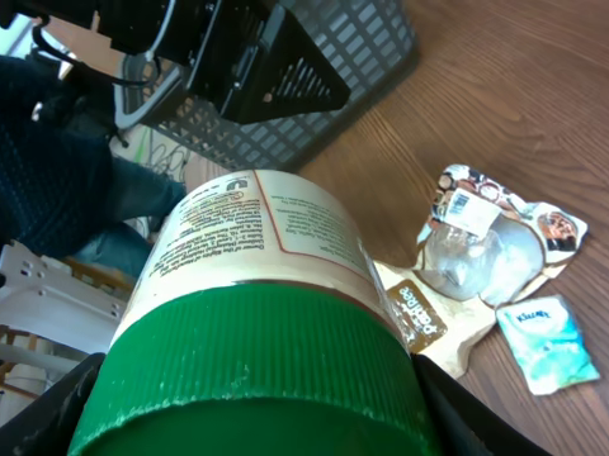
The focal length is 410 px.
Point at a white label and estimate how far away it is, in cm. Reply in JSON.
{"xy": [471, 213], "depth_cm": 42.4}
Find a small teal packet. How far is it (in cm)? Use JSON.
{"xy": [539, 324], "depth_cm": 34.8}
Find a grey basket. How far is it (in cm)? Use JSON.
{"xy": [358, 29], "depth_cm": 54.7}
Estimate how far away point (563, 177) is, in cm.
42.7
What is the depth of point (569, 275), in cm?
38.6
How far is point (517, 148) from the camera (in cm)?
47.4
